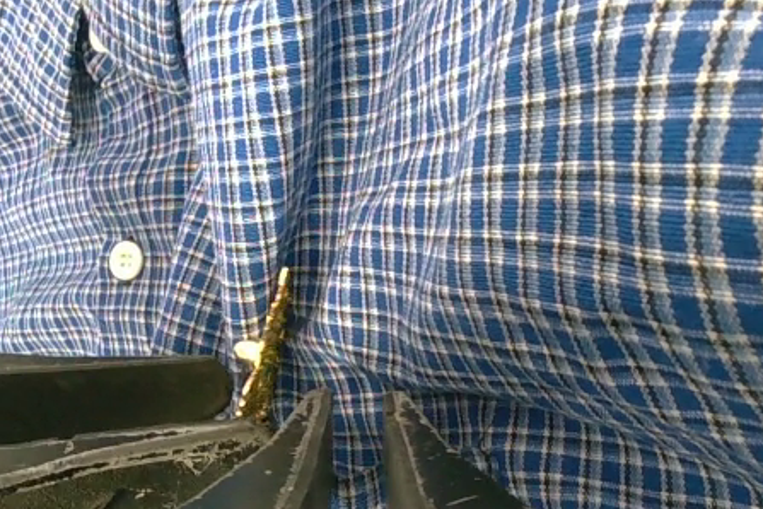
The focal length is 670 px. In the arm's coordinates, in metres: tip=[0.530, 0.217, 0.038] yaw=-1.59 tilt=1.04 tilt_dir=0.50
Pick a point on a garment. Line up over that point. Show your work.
Garment: at (565, 166)
Where the gripper would land: (374, 401)
Gap right in the image ≈ 0.059 m
Gap up in the image ≈ 0.041 m
Image right, in the arm's axes = (cos(yaw), sin(yaw)) = (cos(-1.59), sin(-1.59)) = (-0.019, -1.000)
Image up, in the arm's axes = (-sin(yaw), cos(yaw)) = (1.000, -0.019)
Move = gap right × image right + gap up × image up = 0.059 × (-0.019, -1.000) + 0.041 × (1.000, -0.019) = (0.040, -0.060) m
Target = tip + move = (0.530, 0.217) + (0.040, -0.060) = (0.570, 0.157) m
Distance to move = √(0.040² + (-0.060)²) = 0.072 m
Lined up to begin with (within 0.02 m)? 0.072 ≥ 0.02, so no
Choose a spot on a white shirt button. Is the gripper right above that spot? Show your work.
White shirt button: at (125, 260)
Where the gripper would land: (374, 401)
Gap right in the image ≈ -0.106 m
Gap up in the image ≈ 0.037 m
Image right, in the arm's axes = (cos(yaw), sin(yaw)) = (cos(-1.59), sin(-1.59)) = (-0.019, -1.000)
Image up, in the arm's axes = (-sin(yaw), cos(yaw)) = (1.000, -0.019)
Move = gap right × image right + gap up × image up = -0.106 × (-0.019, -1.000) + 0.037 × (1.000, -0.019) = (0.039, 0.105) m
Target = tip + move = (0.530, 0.217) + (0.039, 0.105) = (0.569, 0.322) m
Distance to move = √(0.039² + 0.105²) = 0.112 m
Lined up (within 0.02 m)? 0.112 ≥ 0.02, so no
